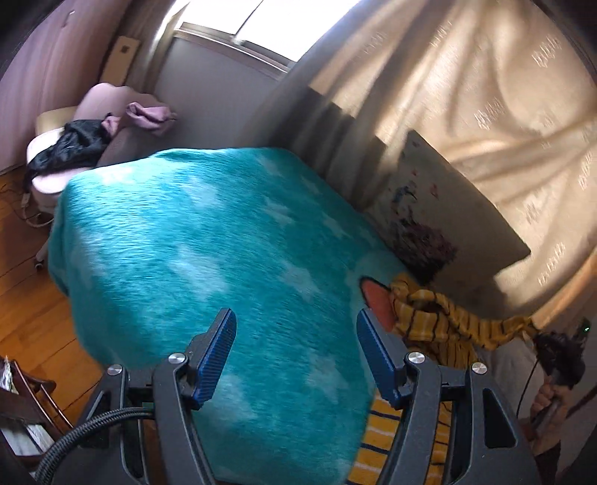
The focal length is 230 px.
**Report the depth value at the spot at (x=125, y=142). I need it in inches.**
19.3 inches.

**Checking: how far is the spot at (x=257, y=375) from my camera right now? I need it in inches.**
6.4 inches.

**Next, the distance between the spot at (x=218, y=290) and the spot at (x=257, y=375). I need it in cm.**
8.0 centimetres.

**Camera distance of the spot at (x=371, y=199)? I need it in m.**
0.524 metres.

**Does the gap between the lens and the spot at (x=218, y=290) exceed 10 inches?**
No.

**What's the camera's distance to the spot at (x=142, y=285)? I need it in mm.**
149 millimetres.

